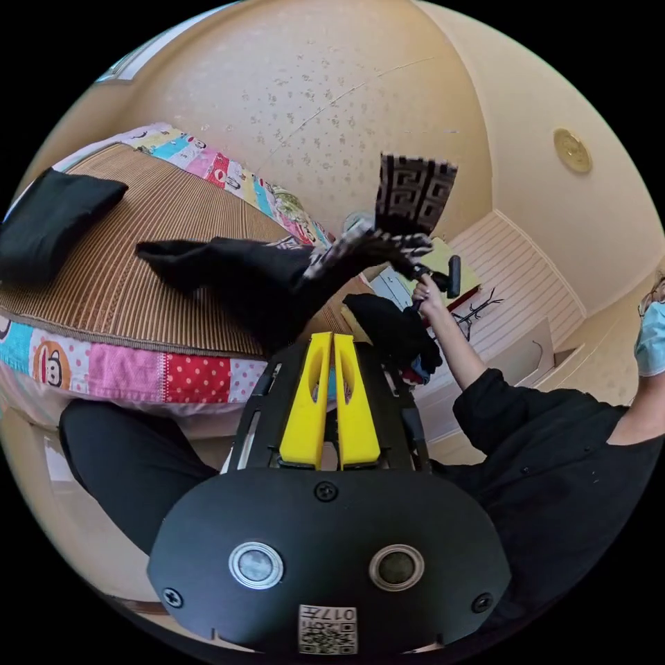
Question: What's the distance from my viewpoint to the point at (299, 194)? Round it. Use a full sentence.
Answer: Along the camera's viewing axis, the point at (299, 194) is 1.5 m out.

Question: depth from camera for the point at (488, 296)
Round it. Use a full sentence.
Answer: The distance between the camera and the point at (488, 296) comes out to 2.3 m.

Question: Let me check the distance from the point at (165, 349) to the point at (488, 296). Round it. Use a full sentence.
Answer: distance from the point at (165, 349) to the point at (488, 296) is roughly 3.3 m

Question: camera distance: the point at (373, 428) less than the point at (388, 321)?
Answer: yes

